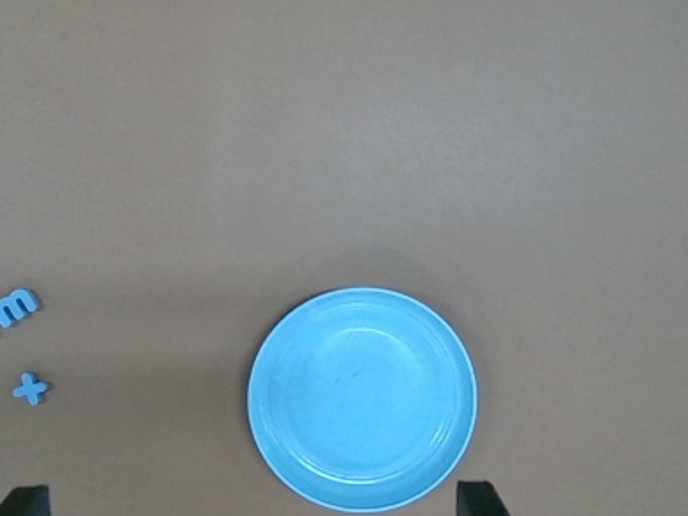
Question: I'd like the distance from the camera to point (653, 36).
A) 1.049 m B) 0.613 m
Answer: B) 0.613 m

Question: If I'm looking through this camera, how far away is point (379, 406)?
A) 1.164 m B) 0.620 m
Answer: B) 0.620 m

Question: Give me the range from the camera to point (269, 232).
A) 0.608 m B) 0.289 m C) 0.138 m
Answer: A) 0.608 m

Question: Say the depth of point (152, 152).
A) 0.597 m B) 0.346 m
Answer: A) 0.597 m

